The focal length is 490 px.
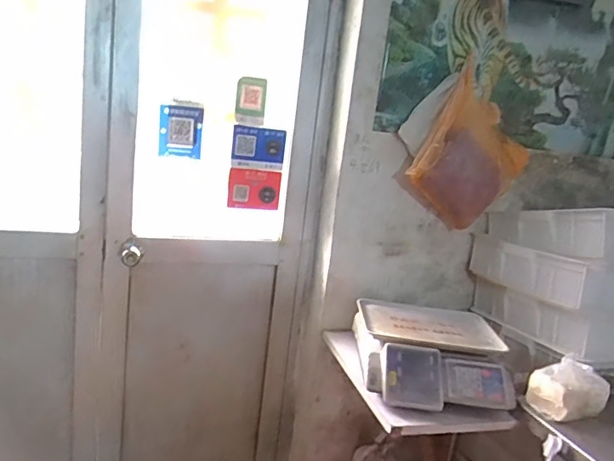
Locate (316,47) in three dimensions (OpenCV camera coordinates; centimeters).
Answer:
(2.7, -51.6, 136.5)

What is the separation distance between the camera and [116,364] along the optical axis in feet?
4.722

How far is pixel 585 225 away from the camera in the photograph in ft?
4.161

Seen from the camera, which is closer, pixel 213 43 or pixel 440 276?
pixel 213 43

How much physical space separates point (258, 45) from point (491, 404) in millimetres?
1068

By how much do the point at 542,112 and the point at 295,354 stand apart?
46.05 inches

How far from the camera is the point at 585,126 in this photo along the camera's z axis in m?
1.854

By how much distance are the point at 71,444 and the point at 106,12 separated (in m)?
1.236

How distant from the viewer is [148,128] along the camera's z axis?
4.246ft

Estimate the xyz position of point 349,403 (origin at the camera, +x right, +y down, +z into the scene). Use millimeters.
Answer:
(137, 557, 1580)

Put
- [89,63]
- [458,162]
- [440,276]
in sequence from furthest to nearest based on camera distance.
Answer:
[440,276] → [458,162] → [89,63]

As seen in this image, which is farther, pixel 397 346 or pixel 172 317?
pixel 172 317

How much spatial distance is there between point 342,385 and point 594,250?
32.30 inches

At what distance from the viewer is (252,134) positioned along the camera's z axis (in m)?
1.372

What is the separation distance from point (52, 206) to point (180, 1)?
0.649 metres

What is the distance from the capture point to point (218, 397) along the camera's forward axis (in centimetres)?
154.9

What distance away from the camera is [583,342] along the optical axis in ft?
4.315

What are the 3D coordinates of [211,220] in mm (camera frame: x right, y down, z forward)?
(-279, -29, 1401)

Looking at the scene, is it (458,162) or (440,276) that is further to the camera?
(440,276)

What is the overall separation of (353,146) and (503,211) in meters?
0.589

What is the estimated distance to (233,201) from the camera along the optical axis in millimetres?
1415

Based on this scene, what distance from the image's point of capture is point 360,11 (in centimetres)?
128.9

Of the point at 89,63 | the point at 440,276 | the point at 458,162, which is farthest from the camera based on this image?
the point at 440,276
